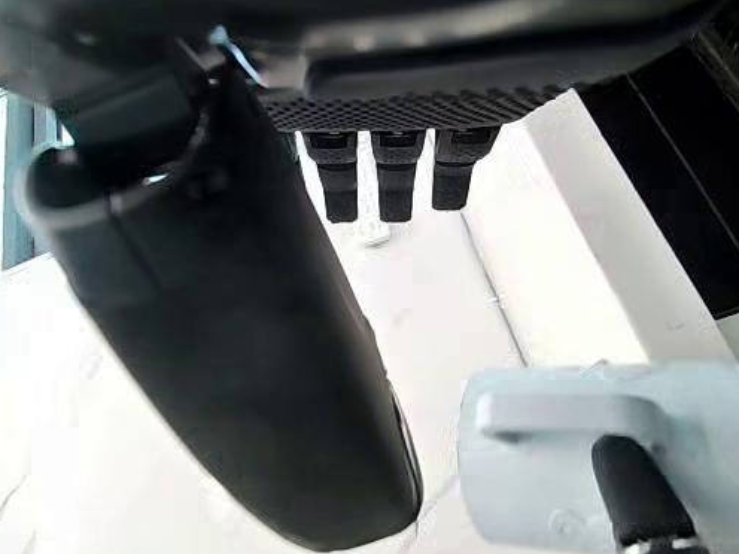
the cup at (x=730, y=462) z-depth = 7.1 in
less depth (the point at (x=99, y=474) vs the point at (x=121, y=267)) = the point at (x=121, y=267)
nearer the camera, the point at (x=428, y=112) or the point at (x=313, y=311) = the point at (x=313, y=311)
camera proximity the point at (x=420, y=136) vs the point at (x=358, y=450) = the point at (x=358, y=450)
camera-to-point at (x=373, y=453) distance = 3.0 in
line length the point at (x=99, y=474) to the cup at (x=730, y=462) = 27.5 in
